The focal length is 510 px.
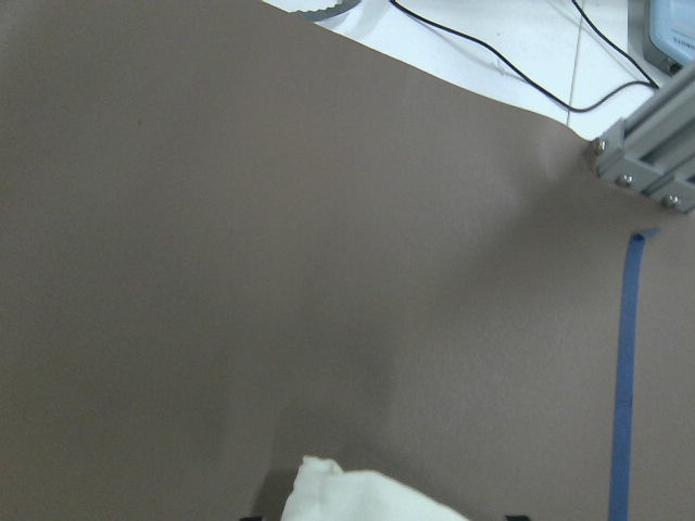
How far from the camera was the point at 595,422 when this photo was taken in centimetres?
24.5

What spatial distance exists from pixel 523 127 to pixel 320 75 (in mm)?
126

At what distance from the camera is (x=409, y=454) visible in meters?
0.22

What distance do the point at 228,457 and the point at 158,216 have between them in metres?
0.11

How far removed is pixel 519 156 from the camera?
295mm

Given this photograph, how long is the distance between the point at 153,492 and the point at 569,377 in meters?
0.20

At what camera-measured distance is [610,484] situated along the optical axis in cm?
23.5

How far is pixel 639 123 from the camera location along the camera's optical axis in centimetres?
29.6

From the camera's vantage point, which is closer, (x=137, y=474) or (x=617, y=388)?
(x=137, y=474)

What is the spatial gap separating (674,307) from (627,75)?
25.2 centimetres

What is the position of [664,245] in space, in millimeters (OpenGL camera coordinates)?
(186, 10, -297)

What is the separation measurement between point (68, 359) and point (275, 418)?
0.09 meters

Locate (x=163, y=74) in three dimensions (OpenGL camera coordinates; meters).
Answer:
(-0.095, 0.097, -0.259)

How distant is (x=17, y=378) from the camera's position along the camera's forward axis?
19.3 cm

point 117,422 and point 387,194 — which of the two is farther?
point 387,194

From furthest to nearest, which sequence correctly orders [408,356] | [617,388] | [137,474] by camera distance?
1. [617,388]
2. [408,356]
3. [137,474]

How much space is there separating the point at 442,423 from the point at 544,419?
52 mm

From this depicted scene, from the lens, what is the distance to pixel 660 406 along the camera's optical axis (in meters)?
0.26

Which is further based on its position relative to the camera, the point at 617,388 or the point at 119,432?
the point at 617,388

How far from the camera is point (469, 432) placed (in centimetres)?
22.8

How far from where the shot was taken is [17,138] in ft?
0.75

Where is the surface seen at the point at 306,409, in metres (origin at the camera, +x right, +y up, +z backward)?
(-0.017, -0.062, -0.215)

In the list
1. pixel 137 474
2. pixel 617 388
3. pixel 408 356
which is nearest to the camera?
pixel 137 474
